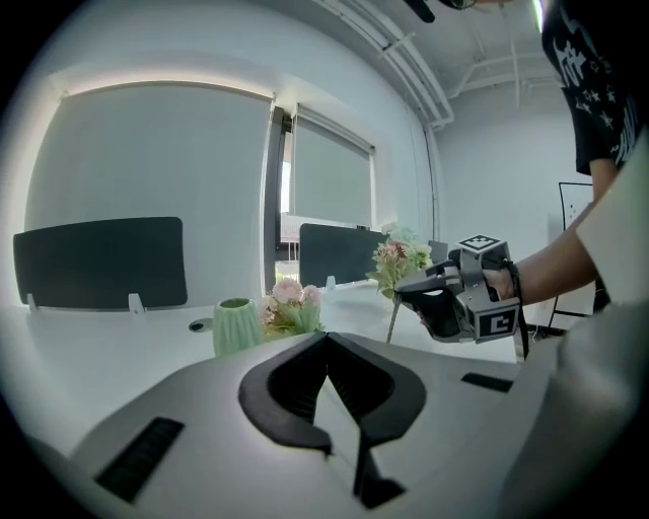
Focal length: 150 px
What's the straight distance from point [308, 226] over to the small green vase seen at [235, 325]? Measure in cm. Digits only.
43.4
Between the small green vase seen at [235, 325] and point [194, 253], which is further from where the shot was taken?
point [194, 253]
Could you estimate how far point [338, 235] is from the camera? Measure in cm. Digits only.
58.8
